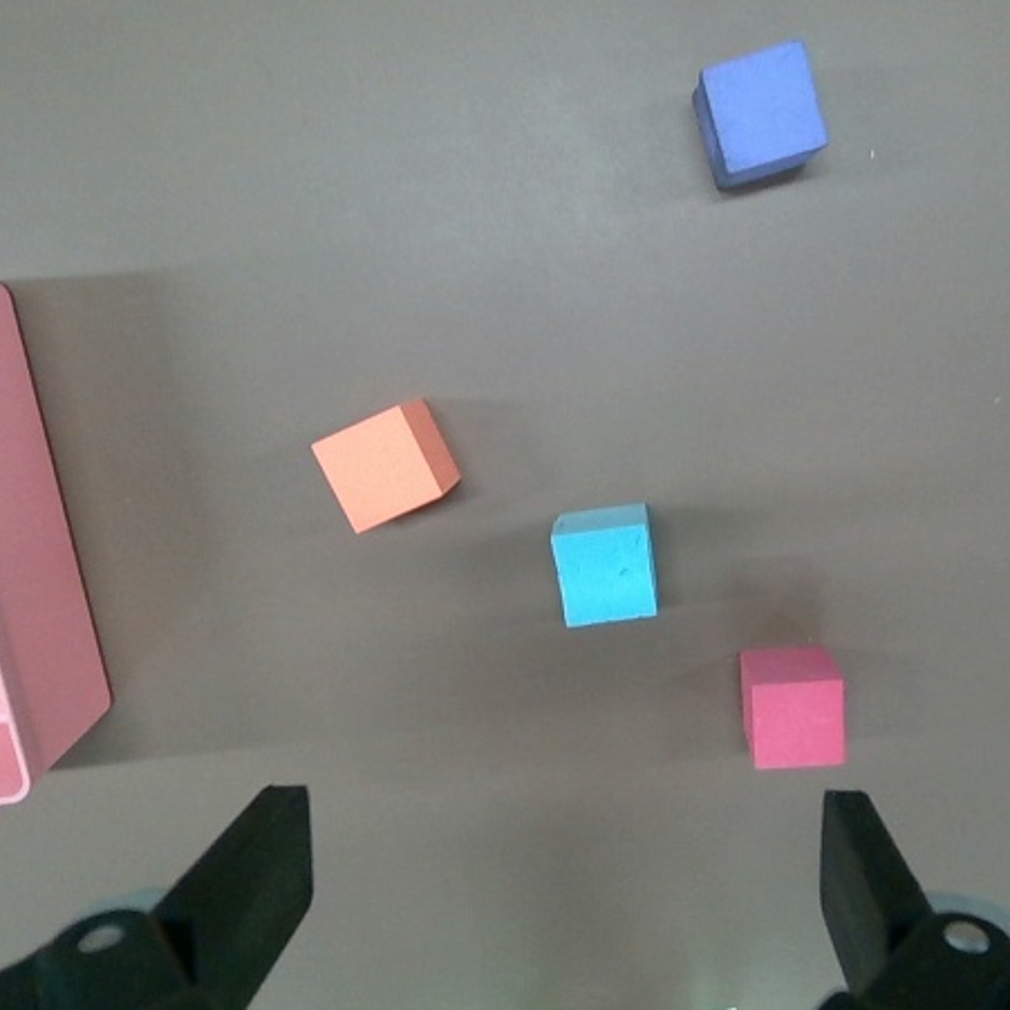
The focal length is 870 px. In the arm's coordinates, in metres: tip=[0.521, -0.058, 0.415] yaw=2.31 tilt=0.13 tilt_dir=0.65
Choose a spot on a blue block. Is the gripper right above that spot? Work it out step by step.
Blue block: at (755, 101)
Where the gripper would land: (616, 436)
Error right in the picture ≈ 0.082 m
Error up in the picture ≈ 0.197 m
Picture right, in the arm's axes = (cos(yaw), sin(yaw)) = (cos(2.31), sin(2.31)) = (-0.674, 0.739)
Picture up, in the arm's axes = (-sin(yaw), cos(yaw)) = (-0.739, -0.674)
Move = error right × picture right + error up × picture up = 0.082 × (-0.674, 0.739) + 0.197 × (-0.739, -0.674) = (-0.201, -0.072) m
Goal = tip + move = (0.521, -0.058) + (-0.201, -0.072) = (0.320, -0.130) m
Length of the move = √((-0.201)² + (-0.072)²) = 0.214 m
Lined up (within 0.02 m)? 0.214 ≥ 0.02, so no
